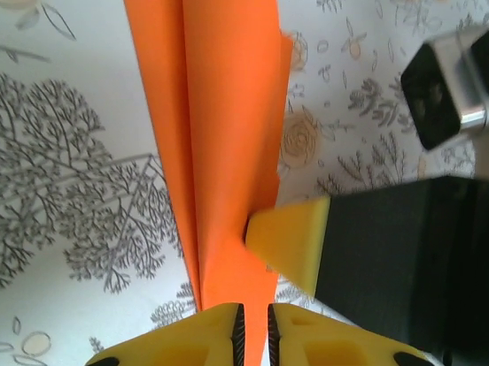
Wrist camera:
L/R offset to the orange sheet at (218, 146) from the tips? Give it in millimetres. Left 14 millimetres.
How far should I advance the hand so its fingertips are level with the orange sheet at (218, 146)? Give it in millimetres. Roughly 51 millimetres.
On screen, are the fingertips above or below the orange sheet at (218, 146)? Below.
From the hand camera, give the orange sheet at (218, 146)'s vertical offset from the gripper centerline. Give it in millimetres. Up 32 millimetres.
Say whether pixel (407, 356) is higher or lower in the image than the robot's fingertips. Lower.
